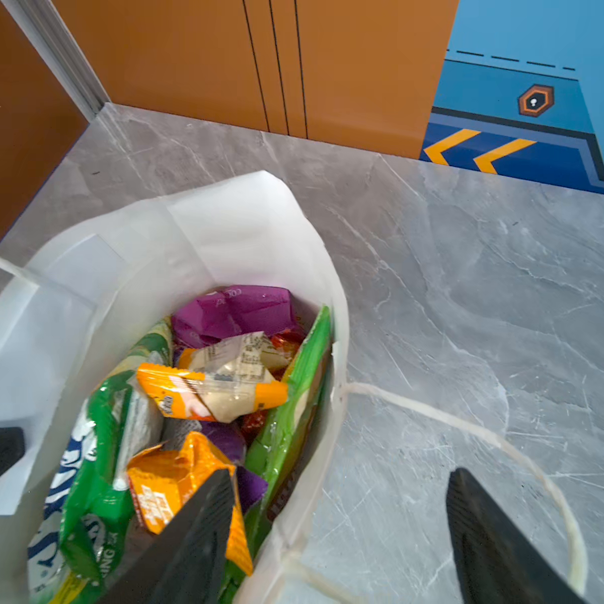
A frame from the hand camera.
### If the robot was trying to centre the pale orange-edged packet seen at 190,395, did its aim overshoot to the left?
no

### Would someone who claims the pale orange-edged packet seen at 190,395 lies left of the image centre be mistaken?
no

